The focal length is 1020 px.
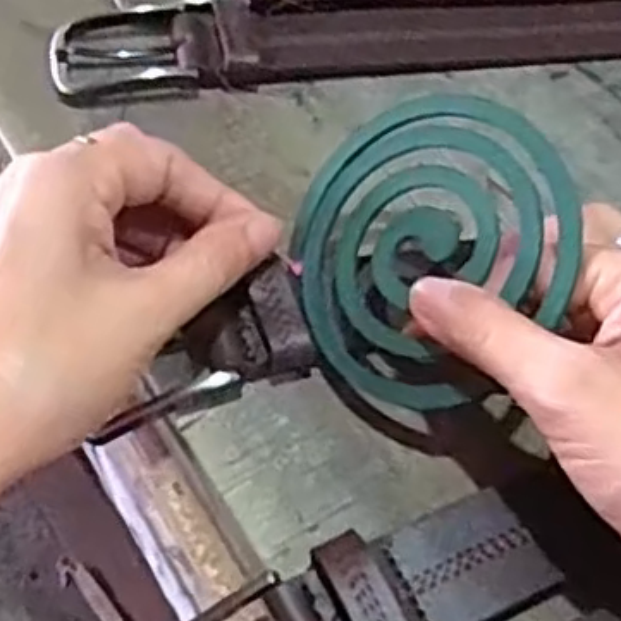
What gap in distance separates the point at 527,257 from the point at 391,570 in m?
0.097

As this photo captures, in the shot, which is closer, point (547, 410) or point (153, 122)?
point (547, 410)

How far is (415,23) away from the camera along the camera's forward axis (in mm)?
429

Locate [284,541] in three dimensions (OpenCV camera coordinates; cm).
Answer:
(-0.7, 6.6, 29.6)

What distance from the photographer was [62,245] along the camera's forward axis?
0.270 metres

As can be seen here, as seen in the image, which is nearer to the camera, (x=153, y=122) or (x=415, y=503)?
(x=415, y=503)

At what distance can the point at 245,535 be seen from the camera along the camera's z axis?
0.298 m

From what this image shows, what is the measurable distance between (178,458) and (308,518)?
54 mm

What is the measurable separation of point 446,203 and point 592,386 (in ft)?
0.268

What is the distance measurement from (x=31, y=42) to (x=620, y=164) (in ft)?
0.782

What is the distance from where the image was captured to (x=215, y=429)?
0.317m

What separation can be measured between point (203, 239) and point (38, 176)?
0.052 m

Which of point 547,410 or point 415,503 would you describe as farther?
point 415,503

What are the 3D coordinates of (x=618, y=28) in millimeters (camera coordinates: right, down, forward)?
(134, -123, 441)

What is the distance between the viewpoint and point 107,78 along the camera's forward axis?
0.399 meters

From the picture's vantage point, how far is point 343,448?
1.039 feet

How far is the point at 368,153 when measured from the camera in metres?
0.328

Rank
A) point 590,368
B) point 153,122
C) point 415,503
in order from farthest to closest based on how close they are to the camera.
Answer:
point 153,122
point 415,503
point 590,368

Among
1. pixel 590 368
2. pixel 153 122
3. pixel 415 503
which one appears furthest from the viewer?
pixel 153 122

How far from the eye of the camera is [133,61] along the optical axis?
401 mm

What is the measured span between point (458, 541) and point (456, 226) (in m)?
0.092

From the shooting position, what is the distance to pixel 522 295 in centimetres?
29.3

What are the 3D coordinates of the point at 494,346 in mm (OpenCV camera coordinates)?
(49, 10, 270)
